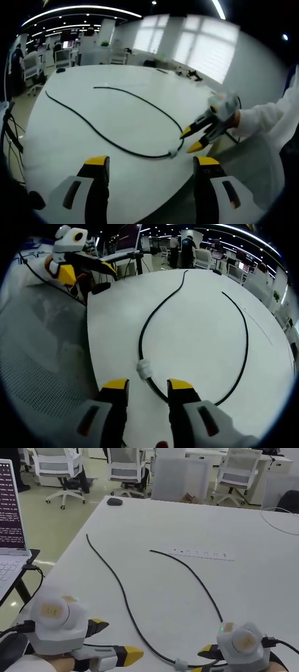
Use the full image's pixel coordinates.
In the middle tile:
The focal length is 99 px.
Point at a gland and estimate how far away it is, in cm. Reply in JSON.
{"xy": [145, 368], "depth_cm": 15.4}
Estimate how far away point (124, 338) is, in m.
0.213
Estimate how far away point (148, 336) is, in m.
0.213
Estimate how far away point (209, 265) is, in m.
1.588
